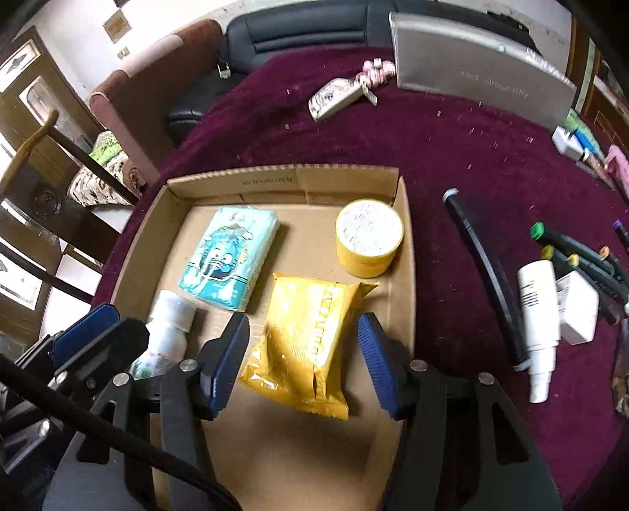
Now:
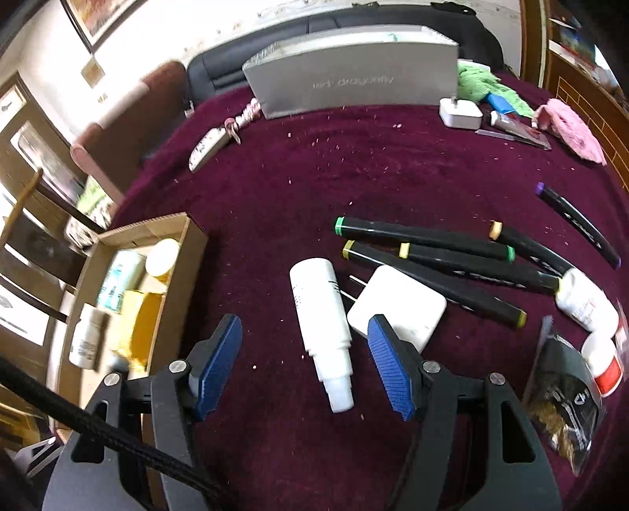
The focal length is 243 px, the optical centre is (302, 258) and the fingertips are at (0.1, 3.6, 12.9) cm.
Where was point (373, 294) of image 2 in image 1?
[579, 298]
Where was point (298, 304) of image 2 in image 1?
[534, 304]
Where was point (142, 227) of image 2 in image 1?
[283, 172]
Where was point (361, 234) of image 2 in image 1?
[556, 241]
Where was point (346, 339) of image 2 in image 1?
[558, 338]
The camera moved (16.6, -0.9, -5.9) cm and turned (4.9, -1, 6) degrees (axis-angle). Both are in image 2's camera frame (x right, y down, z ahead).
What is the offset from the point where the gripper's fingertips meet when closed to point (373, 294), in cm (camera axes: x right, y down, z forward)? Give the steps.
In image 1: (579, 298)
Lens distortion: too large to triangulate
Depth: about 14.0 cm
Right of the camera: about 4.3 cm
Down from the camera: about 2.2 cm
Offset = (right, down, depth) - fingertips = (4.3, 2.2, 14.0) - (0.1, 3.6, 12.9) = (4.2, -1.4, 1.1) cm
Would the fingertips close on that exact spot? maybe
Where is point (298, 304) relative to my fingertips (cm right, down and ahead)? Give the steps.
In image 1: (534, 304)
Lens distortion: too large to triangulate
Depth: about 15.0 cm
Right of the camera = (x - centre x) * depth / focal length = (298 - 302) * 15.0 / 243 = -0.2 cm
Down from the camera = (y - centre y) * depth / focal length = (304 - 258) * 15.0 / 243 = 2.8 cm
Offset = (right, down, depth) - fingertips = (-0.2, 2.8, 15.0) - (0.1, 3.6, 12.9) = (-0.3, -0.8, 2.1) cm
Would the fingertips close on that exact spot? no
